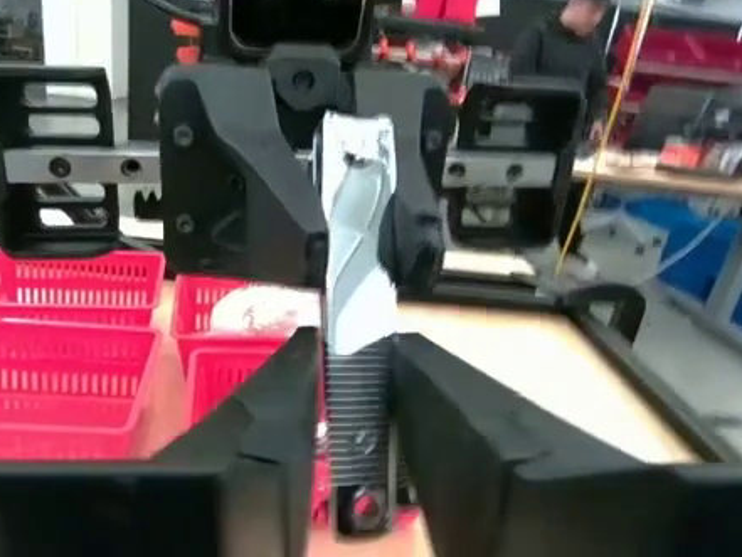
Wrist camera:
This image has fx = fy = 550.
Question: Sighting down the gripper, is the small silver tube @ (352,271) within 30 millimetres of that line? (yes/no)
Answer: Yes

